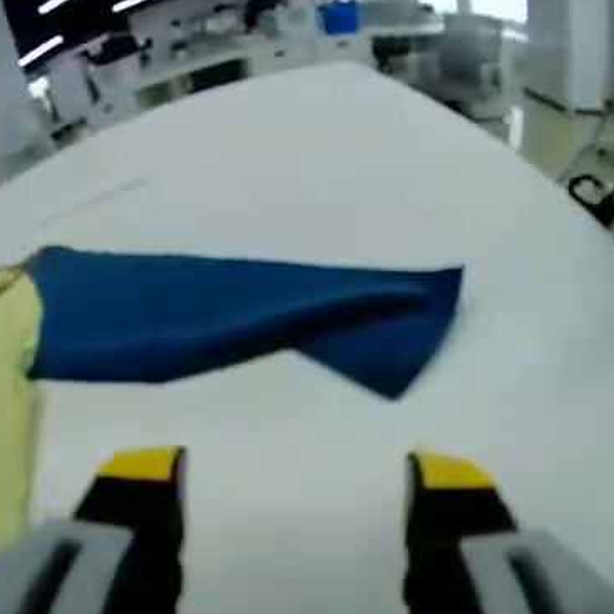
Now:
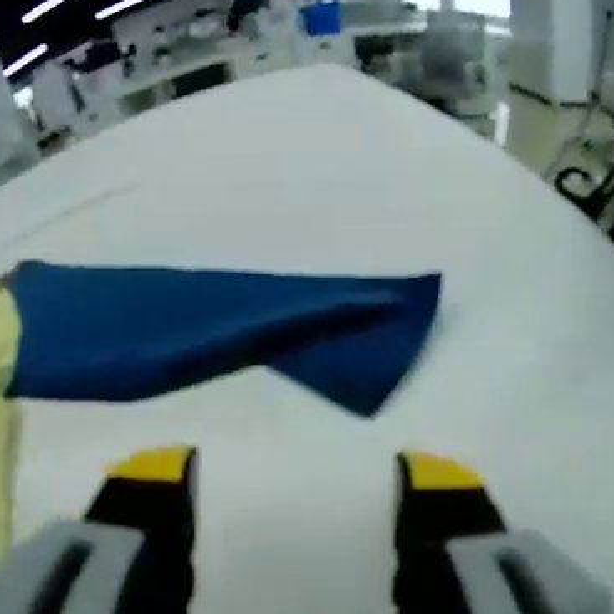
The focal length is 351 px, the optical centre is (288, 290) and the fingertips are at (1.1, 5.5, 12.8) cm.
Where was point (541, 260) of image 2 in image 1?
[554, 260]
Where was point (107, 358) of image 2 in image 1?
[133, 342]
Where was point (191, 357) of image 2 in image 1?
[217, 341]
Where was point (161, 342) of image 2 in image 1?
[186, 327]
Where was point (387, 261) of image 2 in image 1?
[407, 256]
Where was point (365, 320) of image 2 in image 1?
[390, 310]
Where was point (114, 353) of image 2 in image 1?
[139, 338]
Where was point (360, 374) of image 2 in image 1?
[386, 360]
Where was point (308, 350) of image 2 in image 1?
[335, 337]
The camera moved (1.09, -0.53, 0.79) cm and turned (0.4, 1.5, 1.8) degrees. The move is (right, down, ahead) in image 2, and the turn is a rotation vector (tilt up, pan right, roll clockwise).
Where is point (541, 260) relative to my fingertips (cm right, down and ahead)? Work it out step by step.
Match in image 1: (554, 260)
Lens distortion: too large to triangulate
Depth by eye ≈ 19.3 cm
Right of the camera ≈ 17.1 cm
Down from the camera ≈ -2.1 cm
From the fingertips = (right, down, depth) - fingertips = (17.1, -2.1, 19.3) - (1.1, 5.5, 12.8) = (16.0, -7.6, 6.5) cm
Would the fingertips close on that exact spot? no
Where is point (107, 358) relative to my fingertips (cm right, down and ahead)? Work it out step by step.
Match in image 1: (133, 342)
Lens distortion: too large to triangulate
Depth by eye ≈ 20.4 cm
Right of the camera ≈ -11.7 cm
Down from the camera ≈ 4.5 cm
From the fingertips = (right, down, depth) - fingertips = (-11.7, 4.5, 20.4) - (1.1, 5.5, 12.8) = (-12.8, -1.0, 7.6) cm
Would the fingertips close on that exact spot? no
